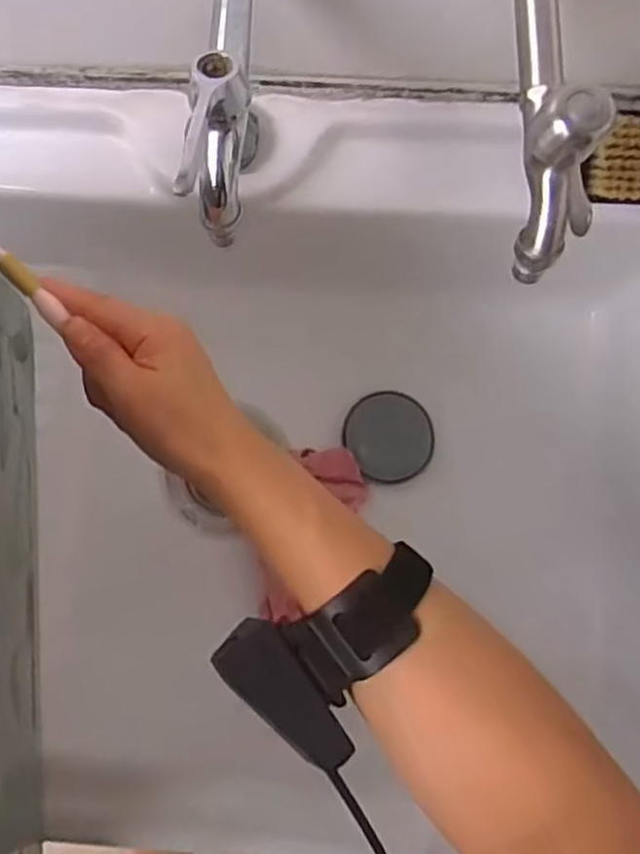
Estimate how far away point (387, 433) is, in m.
0.663
